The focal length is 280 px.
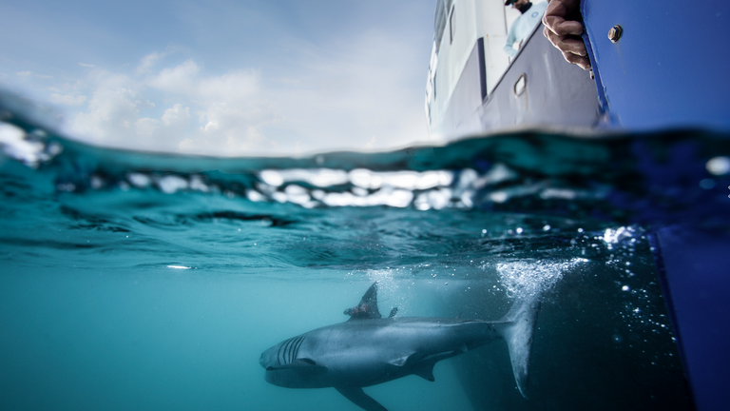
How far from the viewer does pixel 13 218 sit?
6.52 metres

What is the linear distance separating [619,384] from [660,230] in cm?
479

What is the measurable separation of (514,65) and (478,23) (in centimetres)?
243

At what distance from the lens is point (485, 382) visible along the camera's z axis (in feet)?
35.0

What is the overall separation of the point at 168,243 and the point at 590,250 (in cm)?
1194

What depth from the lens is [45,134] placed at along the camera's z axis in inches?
115

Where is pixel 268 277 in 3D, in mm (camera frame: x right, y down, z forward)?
(-6883, 5120, 19953)

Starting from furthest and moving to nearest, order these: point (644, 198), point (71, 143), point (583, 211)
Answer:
point (583, 211) → point (644, 198) → point (71, 143)

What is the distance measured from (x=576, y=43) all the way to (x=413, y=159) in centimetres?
242

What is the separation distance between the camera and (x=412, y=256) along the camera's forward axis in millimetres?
9562

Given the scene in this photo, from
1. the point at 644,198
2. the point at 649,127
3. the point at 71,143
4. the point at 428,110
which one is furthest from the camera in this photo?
the point at 428,110

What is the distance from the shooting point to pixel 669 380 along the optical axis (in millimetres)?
5059

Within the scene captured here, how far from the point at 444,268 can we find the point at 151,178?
11914 mm

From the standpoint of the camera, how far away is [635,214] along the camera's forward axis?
4.25 metres

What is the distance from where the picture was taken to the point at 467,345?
263 inches

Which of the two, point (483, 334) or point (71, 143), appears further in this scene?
point (483, 334)

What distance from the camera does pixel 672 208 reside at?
3.74 meters

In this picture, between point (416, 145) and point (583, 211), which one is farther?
point (583, 211)

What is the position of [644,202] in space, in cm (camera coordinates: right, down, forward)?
(371, -4, 371)

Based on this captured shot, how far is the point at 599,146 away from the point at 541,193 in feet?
3.93

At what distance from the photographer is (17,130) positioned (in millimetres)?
2879

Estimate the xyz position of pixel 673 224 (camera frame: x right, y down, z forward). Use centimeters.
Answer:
(434, 26, 394)

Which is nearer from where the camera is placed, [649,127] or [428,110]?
[649,127]
